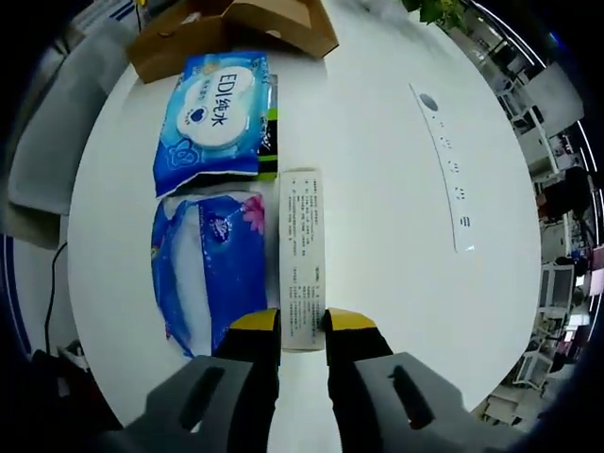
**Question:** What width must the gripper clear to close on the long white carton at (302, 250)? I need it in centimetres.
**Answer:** Around 2.6 centimetres.

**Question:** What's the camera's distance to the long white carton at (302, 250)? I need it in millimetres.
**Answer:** Around 115 millimetres.

